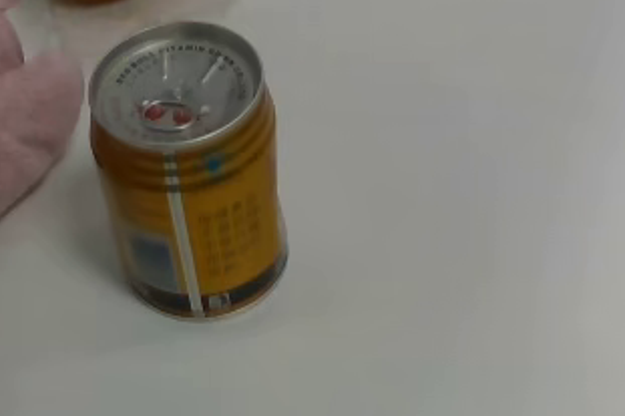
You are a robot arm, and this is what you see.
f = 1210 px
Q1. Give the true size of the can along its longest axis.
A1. 3.9in

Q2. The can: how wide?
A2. 2.3in

